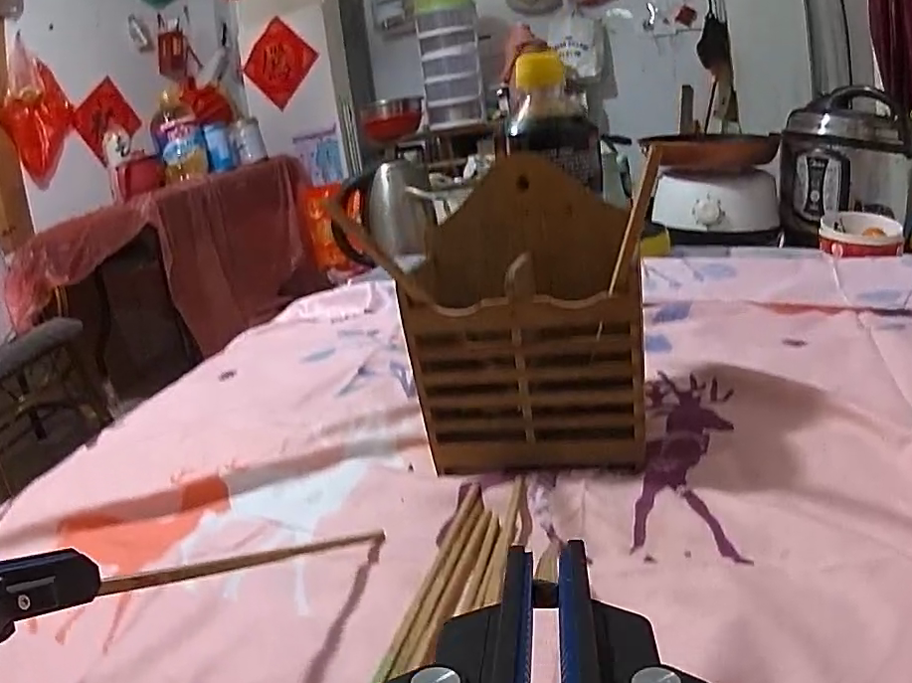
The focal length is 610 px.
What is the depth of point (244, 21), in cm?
212.9
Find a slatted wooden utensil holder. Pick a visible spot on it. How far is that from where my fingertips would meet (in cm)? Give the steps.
Where the fingertips would meet: at (553, 576), depth ≈ 12.9 cm
Slatted wooden utensil holder: at (522, 334), depth ≈ 35.7 cm
Ahead = object depth − fingertip depth = 35.7 − 12.9 = 22.8 cm
Right of the fingertips ≈ -1.6 cm
Down from the fingertips ≈ -7.9 cm
Total distance = √(ahead² + right² + down²) = √(22.8² + (-1.6)² + (-7.9)²) = 24.2 cm
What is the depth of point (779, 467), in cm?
35.8
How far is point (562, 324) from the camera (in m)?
0.350
